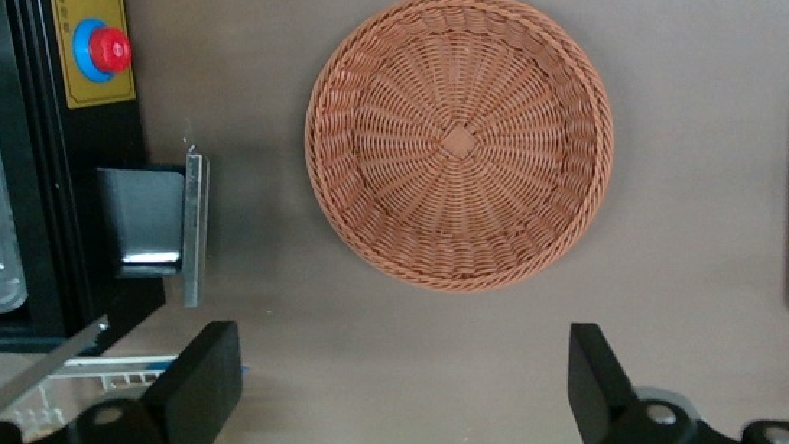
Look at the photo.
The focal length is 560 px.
<question>Is the basket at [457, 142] left or right of the robot hand?</question>
<answer>Right</answer>
<question>What's the approach-axis offset to the basket from the fingertips?</question>
<answer>Approximately 415 mm</answer>
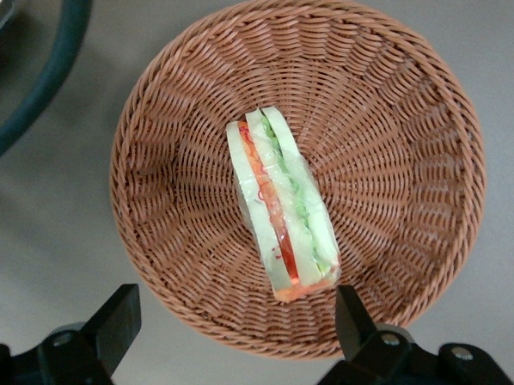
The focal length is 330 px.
<question>Is the sandwich at [284, 204] left or right of the robot hand?</question>
<answer>Right</answer>
<question>What's the approach-axis offset to the sandwich at [284, 204] from the fingertips?</question>
<answer>Approximately 63 mm</answer>
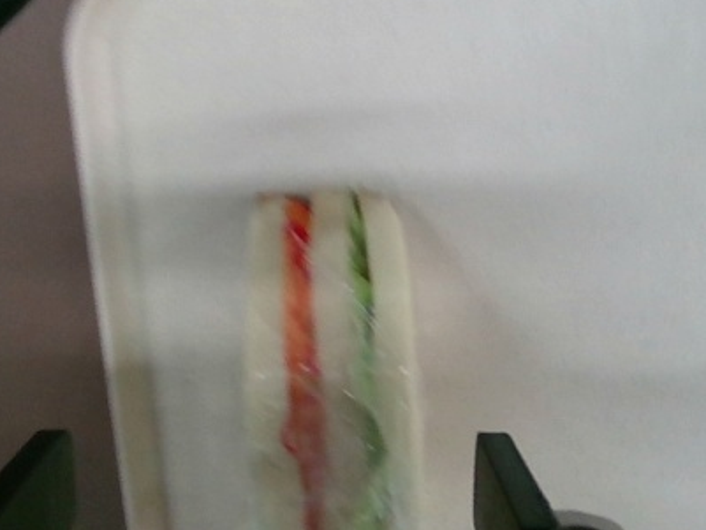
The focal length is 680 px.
<question>Is the cream tray at [643, 145] left or right of the robot hand?</question>
<answer>Right</answer>
<question>What's the approach-axis offset to the cream tray at [643, 145] from the fingertips?</question>
<answer>Approximately 55 mm</answer>
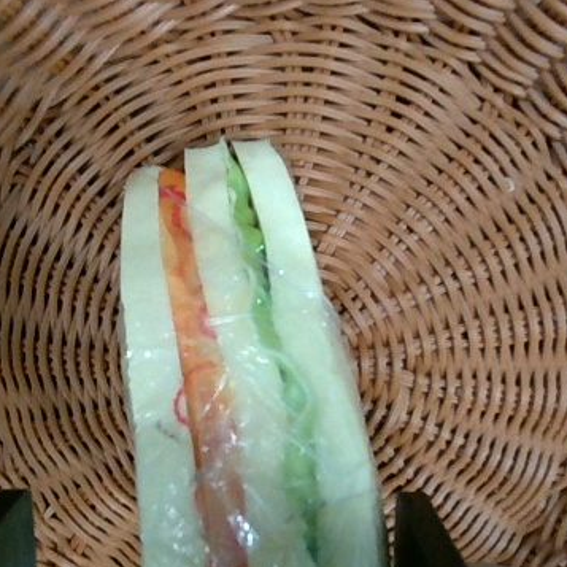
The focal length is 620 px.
<question>Is the basket at [515, 231] left or right of the robot hand?</question>
<answer>Right</answer>
<question>What's the approach-axis offset to the basket at [515, 231] from the fingertips?</question>
<answer>Approximately 44 mm</answer>
